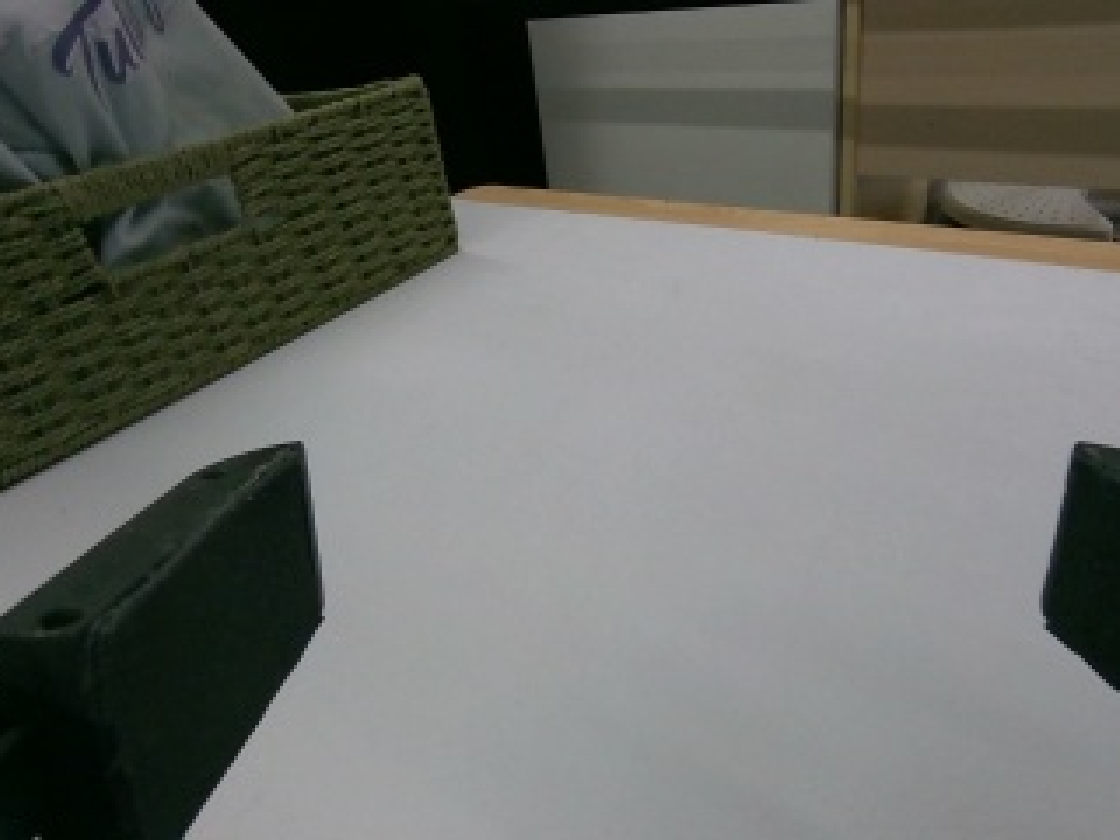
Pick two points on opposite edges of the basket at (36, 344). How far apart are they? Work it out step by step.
True size ≈ 11.7 cm
Edge pixels: (76, 175), (186, 394)
Size in the image = √((186 - 76)² + (394 - 175)²) = 245 px
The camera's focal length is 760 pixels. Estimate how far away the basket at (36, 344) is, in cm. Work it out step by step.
Depth = focal length · true size / size in the image = 760 · 11.7 / 245 = 36.3 cm
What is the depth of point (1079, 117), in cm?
126.2
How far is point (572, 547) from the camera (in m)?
0.272
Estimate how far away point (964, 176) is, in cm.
142.1
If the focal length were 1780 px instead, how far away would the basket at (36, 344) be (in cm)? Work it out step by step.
Depth = focal length · true size / size in the image = 1780 · 11.7 / 245 = 85.0 cm
